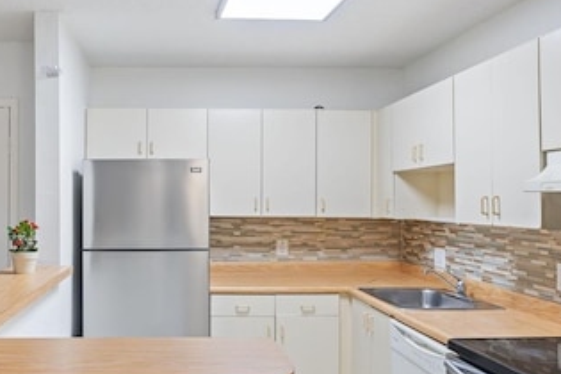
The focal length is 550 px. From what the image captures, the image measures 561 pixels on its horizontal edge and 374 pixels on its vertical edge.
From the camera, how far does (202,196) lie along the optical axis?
3369 mm

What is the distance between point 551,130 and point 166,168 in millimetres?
1999

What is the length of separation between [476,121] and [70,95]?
86.0 inches

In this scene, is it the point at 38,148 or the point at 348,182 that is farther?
the point at 348,182

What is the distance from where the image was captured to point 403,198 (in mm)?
3669

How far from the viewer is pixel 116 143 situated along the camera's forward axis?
3.61 m

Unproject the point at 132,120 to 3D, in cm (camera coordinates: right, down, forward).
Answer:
(-101, -45, 364)

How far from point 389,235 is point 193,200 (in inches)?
65.0

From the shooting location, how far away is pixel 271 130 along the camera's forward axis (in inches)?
151

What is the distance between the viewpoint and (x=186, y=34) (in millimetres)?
3308

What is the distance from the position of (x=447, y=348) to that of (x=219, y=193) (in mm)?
1936

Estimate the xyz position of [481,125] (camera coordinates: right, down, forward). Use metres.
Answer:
(0.88, -0.27, 2.69)

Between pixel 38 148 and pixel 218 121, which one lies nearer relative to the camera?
pixel 38 148

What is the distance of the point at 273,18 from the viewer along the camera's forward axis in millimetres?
2821

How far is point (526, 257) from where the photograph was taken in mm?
2939

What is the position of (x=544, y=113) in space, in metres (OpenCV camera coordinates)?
(0.95, -0.27, 2.27)

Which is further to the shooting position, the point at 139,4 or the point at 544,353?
the point at 139,4

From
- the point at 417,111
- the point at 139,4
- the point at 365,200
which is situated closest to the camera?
the point at 139,4

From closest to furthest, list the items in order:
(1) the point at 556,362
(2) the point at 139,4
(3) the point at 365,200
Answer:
(1) the point at 556,362, (2) the point at 139,4, (3) the point at 365,200

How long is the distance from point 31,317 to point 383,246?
2.74m

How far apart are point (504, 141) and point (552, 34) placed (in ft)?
1.51

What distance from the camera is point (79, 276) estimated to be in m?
3.29

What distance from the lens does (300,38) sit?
137 inches
